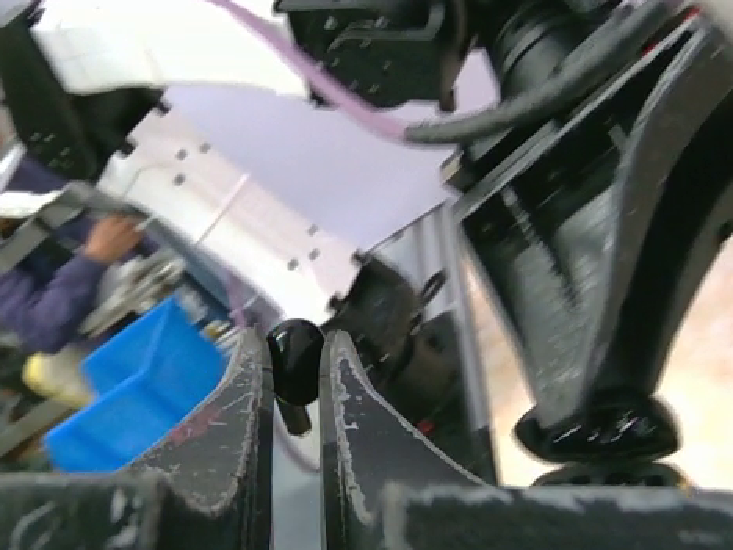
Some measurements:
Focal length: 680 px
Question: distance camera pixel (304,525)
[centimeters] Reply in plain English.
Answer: Approximately 59.6 centimeters.

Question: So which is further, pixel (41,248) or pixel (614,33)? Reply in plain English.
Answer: Pixel (41,248).

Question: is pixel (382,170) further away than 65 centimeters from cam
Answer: Yes

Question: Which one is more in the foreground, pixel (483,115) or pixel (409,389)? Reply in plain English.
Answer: Closer: pixel (483,115)

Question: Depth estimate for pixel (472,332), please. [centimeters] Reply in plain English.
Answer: It's roughly 64.0 centimeters from the lens.

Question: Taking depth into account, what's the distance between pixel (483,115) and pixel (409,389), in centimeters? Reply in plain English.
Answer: It's about 35.4 centimeters.

